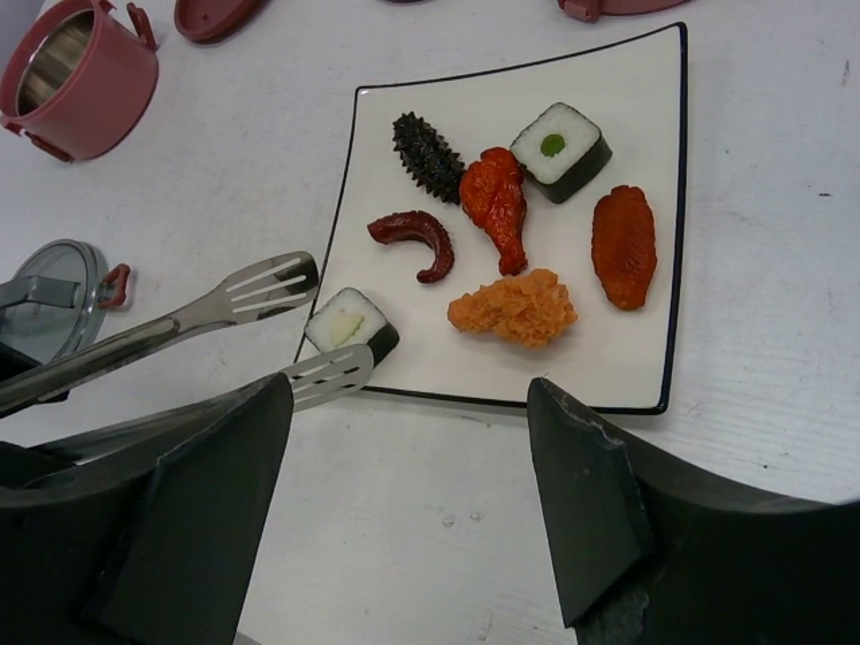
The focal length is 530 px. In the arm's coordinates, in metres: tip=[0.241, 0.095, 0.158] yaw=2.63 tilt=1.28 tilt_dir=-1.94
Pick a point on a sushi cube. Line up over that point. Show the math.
Sushi cube: at (347, 319)
Where the gripper would land: (534, 453)
Gap right in the image ≈ -0.095 m
Gap up in the image ≈ 0.076 m
Image right, in the arm's axes = (cos(yaw), sin(yaw)) = (cos(2.63), sin(2.63)) = (-0.872, 0.490)
Image up, in the arm's axes = (-sin(yaw), cos(yaw)) = (-0.490, -0.872)
Move = gap right × image right + gap up × image up = -0.095 × (-0.872, 0.490) + 0.076 × (-0.490, -0.872) = (0.046, -0.113) m
Goal = tip + move = (0.241, 0.095) + (0.046, -0.113) = (0.287, -0.018) m
Distance to move = √(0.046² + (-0.113)²) = 0.122 m
Lined up to begin with (within 0.02 m)? 0.122 ≥ 0.02, so no
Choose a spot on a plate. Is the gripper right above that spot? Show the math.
Plate: at (610, 359)
Where the gripper would land: (534, 453)
Gap right in the image ≈ 0.044 m
Gap up in the image ≈ 0.042 m
Image right, in the arm's axes = (cos(yaw), sin(yaw)) = (cos(2.63), sin(2.63)) = (-0.872, 0.490)
Image up, in the arm's axes = (-sin(yaw), cos(yaw)) = (-0.490, -0.872)
Move = gap right × image right + gap up × image up = 0.044 × (-0.872, 0.490) + 0.042 × (-0.490, -0.872) = (-0.059, -0.015) m
Goal = tip + move = (0.241, 0.095) + (-0.059, -0.015) = (0.182, 0.080) m
Distance to move = √((-0.059)² + (-0.015)²) = 0.061 m
Lined up (within 0.02 m)? 0.061 ≥ 0.02, so no
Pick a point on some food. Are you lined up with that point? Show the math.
Food: at (562, 151)
Where the gripper would land: (534, 453)
Gap right in the image ≈ 0.034 m
Gap up in the image ≈ 0.156 m
Image right, in the arm's axes = (cos(yaw), sin(yaw)) = (cos(2.63), sin(2.63)) = (-0.872, 0.490)
Image up, in the arm's axes = (-sin(yaw), cos(yaw)) = (-0.490, -0.872)
Move = gap right × image right + gap up × image up = 0.034 × (-0.872, 0.490) + 0.156 × (-0.490, -0.872) = (-0.106, -0.119) m
Goal = tip + move = (0.241, 0.095) + (-0.106, -0.119) = (0.135, -0.024) m
Distance to move = √((-0.106)² + (-0.119)²) = 0.159 m
Lined up (within 0.02 m)? 0.159 ≥ 0.02, so no
